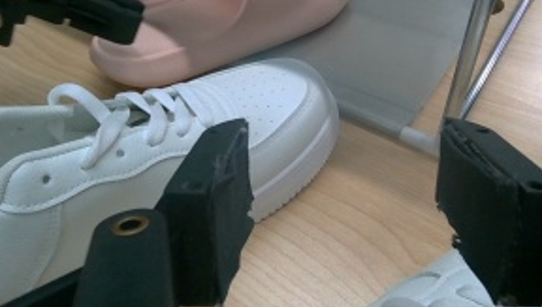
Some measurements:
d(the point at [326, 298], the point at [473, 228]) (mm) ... 156
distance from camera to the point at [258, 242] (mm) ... 251
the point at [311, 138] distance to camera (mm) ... 251
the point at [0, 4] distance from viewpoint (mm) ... 222
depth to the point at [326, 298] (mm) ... 225
